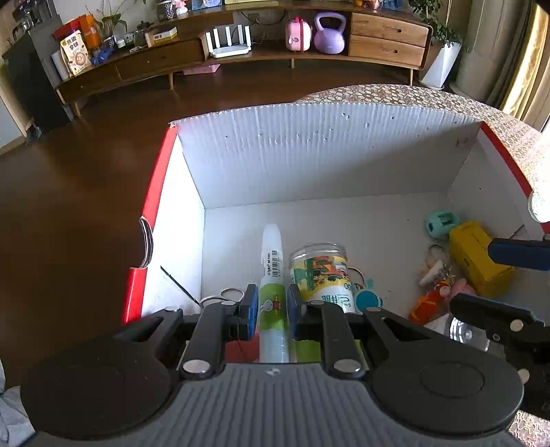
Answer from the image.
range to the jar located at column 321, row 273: 16.9 cm
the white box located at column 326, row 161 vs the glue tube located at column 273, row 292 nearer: the glue tube
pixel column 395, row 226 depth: 23.2 cm
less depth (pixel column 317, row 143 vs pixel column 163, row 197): pixel column 163, row 197
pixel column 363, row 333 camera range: 9.0 cm
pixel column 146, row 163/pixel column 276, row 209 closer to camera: pixel column 276, row 209
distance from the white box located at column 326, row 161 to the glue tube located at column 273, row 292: 12.4 cm
